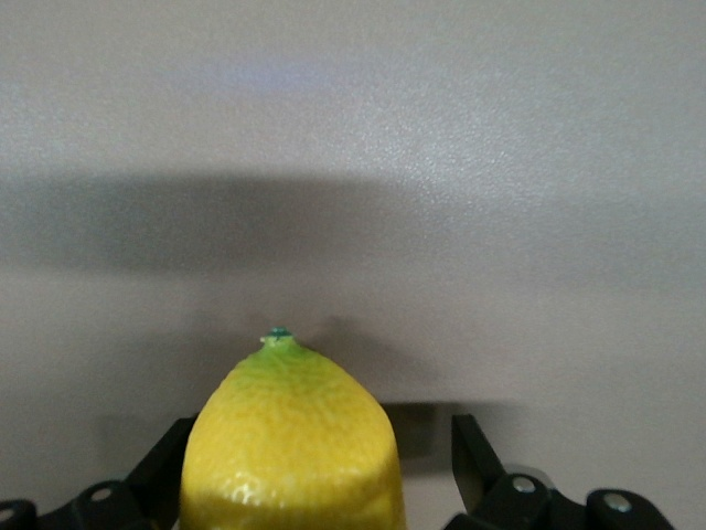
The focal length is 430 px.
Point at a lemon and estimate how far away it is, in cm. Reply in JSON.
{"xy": [292, 447], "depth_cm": 9.5}
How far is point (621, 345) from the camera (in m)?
0.148
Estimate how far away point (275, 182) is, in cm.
13.4
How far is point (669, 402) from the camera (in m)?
0.152
